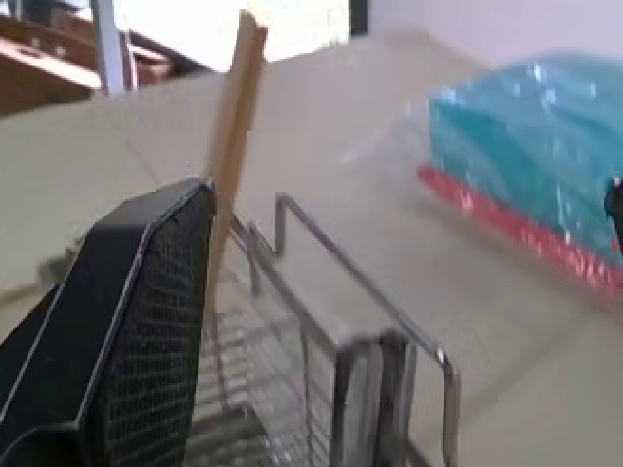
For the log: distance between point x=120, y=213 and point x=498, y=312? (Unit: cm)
About 41.1cm, straight-line.

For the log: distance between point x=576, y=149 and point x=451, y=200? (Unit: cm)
About 10.3cm, straight-line.

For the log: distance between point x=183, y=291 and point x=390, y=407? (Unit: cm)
About 13.4cm, straight-line.

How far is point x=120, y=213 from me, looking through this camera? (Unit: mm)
Its depth is about 84mm.

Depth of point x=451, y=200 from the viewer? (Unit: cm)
Its depth is about 55.3cm.

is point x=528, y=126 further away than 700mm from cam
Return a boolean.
False

